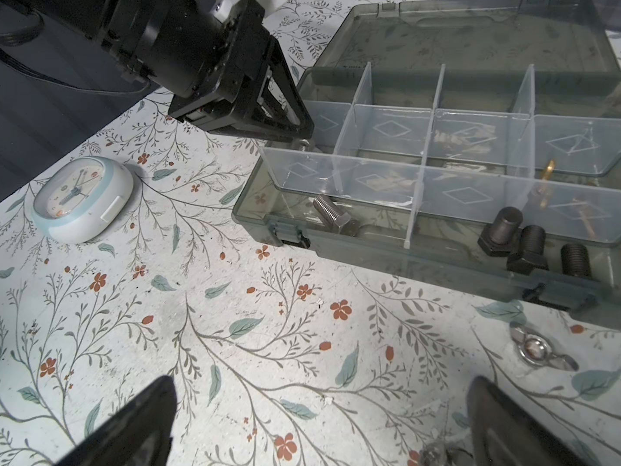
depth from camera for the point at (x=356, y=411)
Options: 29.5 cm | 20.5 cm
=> 20.5 cm
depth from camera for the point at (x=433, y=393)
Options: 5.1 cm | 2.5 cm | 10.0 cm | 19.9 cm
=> 19.9 cm
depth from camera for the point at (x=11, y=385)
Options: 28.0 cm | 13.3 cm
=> 28.0 cm
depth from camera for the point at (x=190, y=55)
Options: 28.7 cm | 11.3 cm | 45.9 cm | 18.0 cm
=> 18.0 cm
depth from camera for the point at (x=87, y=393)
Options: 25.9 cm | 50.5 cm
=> 25.9 cm
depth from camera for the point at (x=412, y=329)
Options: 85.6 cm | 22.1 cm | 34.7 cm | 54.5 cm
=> 22.1 cm
